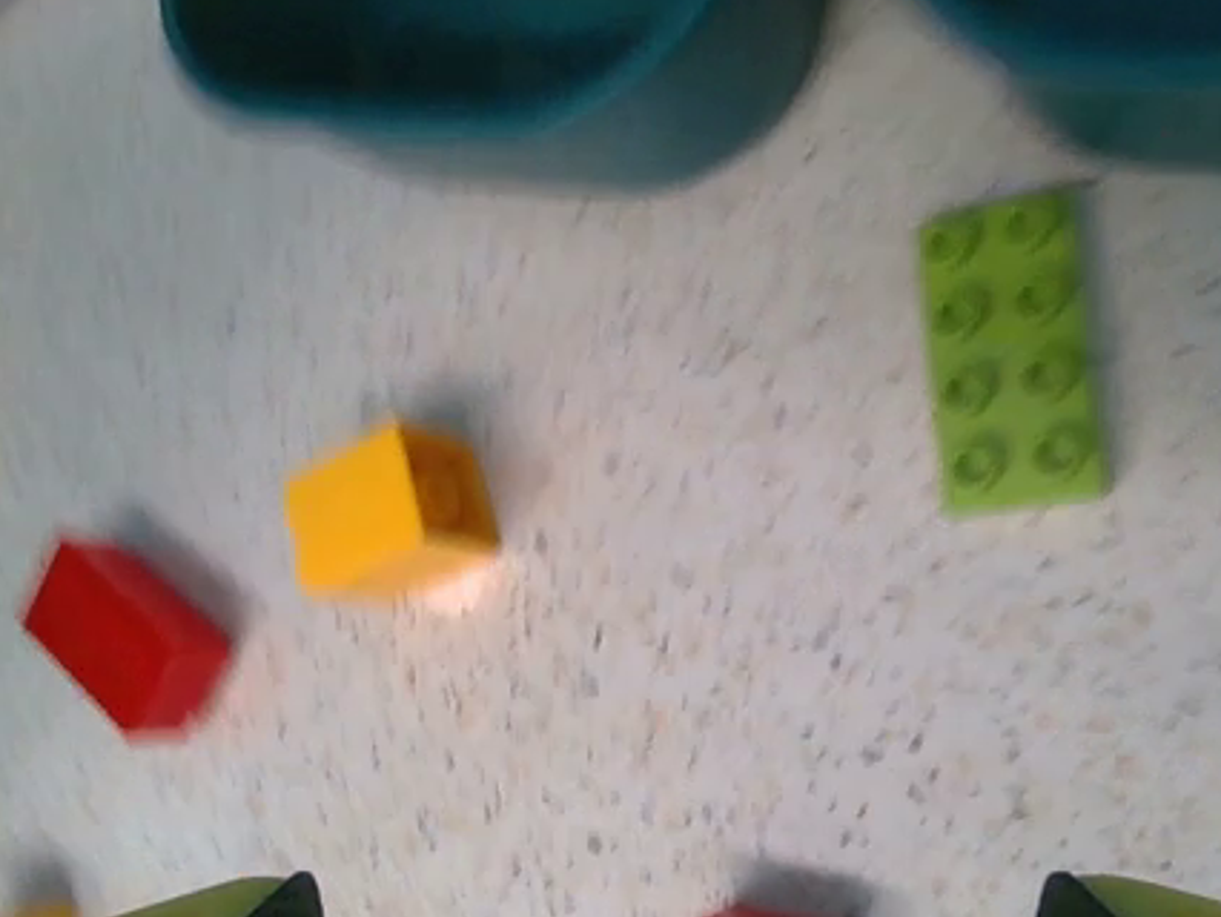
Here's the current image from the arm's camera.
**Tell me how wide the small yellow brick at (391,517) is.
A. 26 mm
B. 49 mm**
B. 49 mm

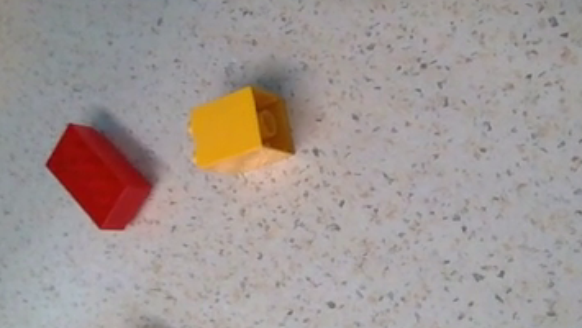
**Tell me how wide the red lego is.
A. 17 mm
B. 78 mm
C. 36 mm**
C. 36 mm

